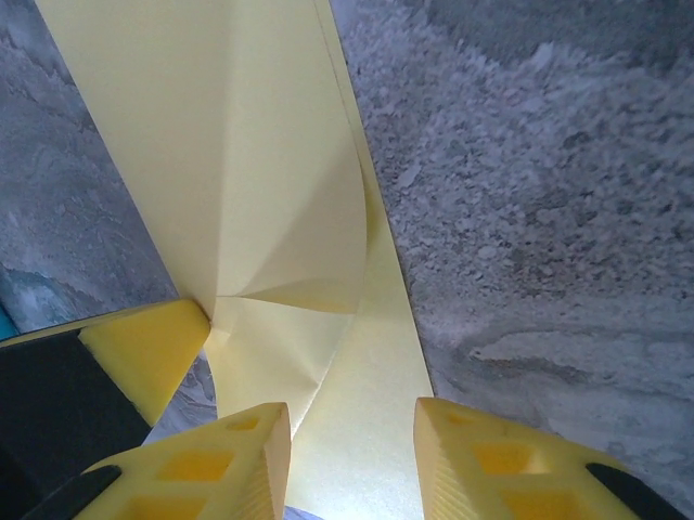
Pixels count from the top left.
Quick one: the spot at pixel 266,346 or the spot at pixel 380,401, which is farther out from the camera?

the spot at pixel 266,346

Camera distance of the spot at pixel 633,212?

6 cm

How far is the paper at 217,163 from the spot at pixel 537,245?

8 cm

